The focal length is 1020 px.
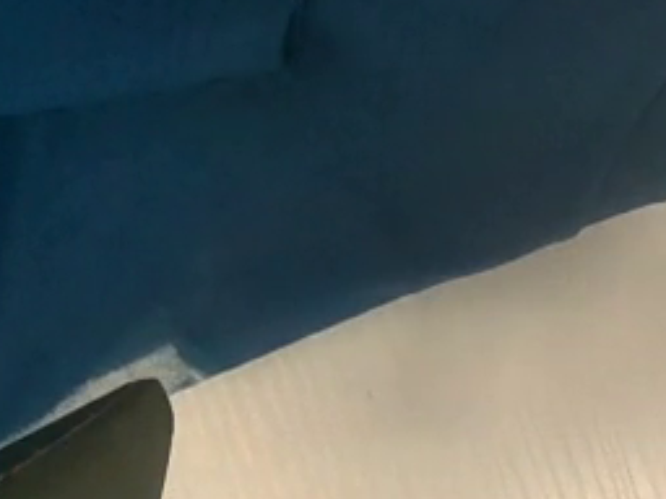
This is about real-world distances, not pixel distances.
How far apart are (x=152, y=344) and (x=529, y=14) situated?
138 mm

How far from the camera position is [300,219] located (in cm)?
27.8

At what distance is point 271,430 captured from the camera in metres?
0.30

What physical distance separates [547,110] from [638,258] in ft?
0.15

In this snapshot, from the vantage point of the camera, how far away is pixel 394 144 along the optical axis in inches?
10.53

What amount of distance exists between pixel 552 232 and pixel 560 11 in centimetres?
5.5

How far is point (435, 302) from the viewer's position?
275mm

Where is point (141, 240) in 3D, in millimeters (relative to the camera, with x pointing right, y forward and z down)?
(-53, 298, -3)

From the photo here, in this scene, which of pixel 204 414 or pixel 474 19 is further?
pixel 204 414

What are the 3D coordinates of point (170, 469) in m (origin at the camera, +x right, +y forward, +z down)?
(-0.048, 0.310, 0.066)

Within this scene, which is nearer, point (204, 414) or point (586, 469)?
point (586, 469)

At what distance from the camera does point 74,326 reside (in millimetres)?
308

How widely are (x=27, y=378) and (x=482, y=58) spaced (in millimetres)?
163

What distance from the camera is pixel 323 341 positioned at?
28.8 cm

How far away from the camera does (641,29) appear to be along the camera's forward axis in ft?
0.78

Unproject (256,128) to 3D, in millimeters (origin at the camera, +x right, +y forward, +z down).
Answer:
(-20, 282, -33)

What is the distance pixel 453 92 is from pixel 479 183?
0.080 feet

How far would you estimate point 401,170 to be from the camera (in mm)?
267

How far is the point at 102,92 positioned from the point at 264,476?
0.12m

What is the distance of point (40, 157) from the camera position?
0.31 meters
